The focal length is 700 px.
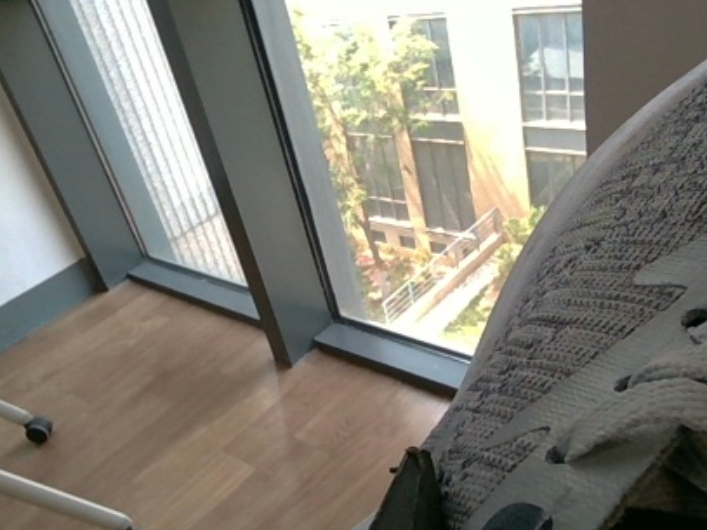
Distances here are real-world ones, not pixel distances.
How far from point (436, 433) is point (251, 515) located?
1148mm

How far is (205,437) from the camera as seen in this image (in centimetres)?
137.4

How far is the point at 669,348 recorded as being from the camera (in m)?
0.083

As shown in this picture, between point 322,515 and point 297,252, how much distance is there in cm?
57.1

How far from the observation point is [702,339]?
0.263 feet

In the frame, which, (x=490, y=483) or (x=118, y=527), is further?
(x=118, y=527)

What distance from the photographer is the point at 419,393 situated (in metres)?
1.360

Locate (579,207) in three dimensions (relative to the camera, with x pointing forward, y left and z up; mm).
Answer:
(120, -39, 10)

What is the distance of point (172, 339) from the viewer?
175.6 centimetres

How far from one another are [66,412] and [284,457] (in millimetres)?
592

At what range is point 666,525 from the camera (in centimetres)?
7.8

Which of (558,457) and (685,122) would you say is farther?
(685,122)

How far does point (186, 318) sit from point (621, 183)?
1.791 metres

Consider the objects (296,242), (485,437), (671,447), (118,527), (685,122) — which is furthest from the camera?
(296,242)

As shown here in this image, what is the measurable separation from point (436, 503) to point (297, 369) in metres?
1.456

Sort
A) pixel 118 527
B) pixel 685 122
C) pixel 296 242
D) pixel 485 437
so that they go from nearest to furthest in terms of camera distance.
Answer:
pixel 485 437
pixel 685 122
pixel 118 527
pixel 296 242

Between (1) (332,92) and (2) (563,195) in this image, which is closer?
(2) (563,195)

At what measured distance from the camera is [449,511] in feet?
0.271

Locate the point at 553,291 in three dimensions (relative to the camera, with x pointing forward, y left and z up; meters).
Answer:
(0.107, -0.031, -0.004)

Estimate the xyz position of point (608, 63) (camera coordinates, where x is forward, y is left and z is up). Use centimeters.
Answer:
(51.7, -18.9, 14.8)

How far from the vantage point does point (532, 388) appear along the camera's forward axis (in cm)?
9.3

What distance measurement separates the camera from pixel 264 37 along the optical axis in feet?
4.263
